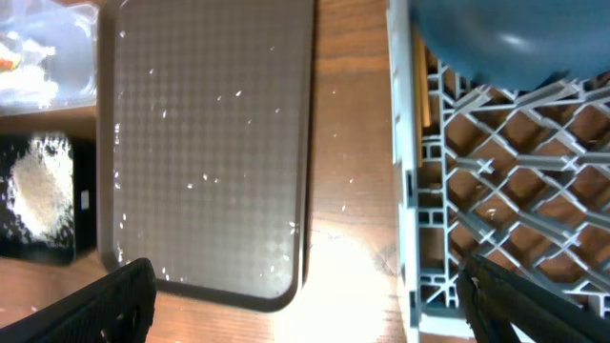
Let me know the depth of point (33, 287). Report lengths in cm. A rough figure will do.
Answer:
Roughly 49 centimeters from the viewpoint.
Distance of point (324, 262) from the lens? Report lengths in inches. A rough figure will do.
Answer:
Roughly 14 inches.
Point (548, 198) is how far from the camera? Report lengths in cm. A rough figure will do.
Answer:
Depth: 28 centimeters.
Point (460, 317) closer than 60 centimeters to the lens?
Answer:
Yes
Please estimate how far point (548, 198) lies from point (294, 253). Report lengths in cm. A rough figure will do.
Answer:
Around 26 centimeters.
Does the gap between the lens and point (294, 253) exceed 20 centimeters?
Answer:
Yes
